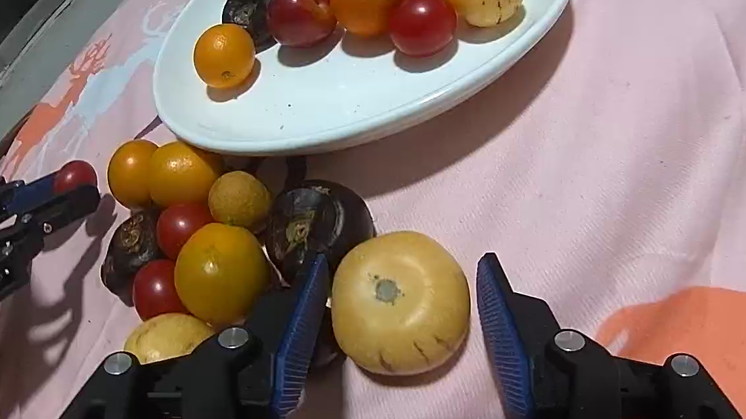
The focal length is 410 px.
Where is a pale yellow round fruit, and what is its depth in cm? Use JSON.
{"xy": [400, 302], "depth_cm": 10.2}
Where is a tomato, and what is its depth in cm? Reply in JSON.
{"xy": [75, 176], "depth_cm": 17.6}
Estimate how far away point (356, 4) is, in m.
0.181
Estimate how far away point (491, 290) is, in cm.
9.9
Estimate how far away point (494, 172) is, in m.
0.151
